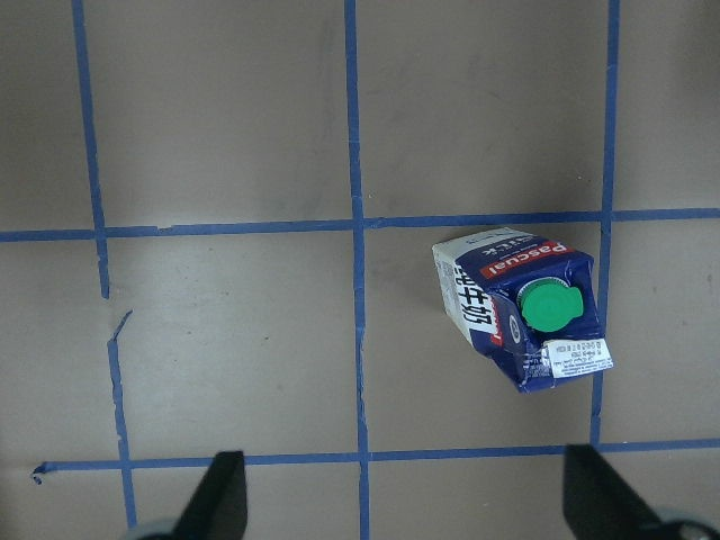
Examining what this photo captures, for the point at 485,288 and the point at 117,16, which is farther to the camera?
the point at 117,16

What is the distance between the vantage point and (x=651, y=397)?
53.3 centimetres

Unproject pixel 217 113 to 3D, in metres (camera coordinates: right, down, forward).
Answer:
(-0.132, -0.144, 0.479)

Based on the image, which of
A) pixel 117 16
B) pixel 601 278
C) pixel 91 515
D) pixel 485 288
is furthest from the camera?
pixel 91 515

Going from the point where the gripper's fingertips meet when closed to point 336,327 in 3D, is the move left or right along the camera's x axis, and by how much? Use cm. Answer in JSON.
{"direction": "left", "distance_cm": 3.7}

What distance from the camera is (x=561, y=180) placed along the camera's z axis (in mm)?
494

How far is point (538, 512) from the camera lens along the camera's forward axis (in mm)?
553

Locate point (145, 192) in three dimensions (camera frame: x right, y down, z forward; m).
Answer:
(-0.203, -0.072, 0.491)

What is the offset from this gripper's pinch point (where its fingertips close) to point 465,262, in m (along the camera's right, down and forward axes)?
(0.063, -0.063, 0.218)

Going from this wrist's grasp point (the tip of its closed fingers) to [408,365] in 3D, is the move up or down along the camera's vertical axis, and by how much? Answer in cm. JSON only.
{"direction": "down", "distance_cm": 3.7}

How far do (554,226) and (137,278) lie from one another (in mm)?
403

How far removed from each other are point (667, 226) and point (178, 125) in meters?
0.472

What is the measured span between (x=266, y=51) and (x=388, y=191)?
0.167m

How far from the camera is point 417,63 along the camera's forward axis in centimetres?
47.3

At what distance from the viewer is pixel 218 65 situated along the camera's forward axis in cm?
47.2

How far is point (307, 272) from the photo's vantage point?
0.506 meters

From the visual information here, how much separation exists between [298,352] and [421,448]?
0.161 meters

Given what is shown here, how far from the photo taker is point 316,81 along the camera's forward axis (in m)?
0.475

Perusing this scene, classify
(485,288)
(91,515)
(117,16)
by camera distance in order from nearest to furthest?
(485,288) < (117,16) < (91,515)

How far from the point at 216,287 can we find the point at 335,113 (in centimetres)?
20.1

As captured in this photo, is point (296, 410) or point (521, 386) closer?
point (521, 386)

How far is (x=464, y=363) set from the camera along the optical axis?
524mm

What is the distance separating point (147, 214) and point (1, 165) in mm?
141

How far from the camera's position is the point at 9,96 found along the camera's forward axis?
0.475 meters

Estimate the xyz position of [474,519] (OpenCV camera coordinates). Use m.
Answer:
(0.118, 0.264, 0.554)

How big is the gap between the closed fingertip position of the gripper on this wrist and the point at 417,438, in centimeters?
39.7

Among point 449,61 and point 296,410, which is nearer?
point 449,61
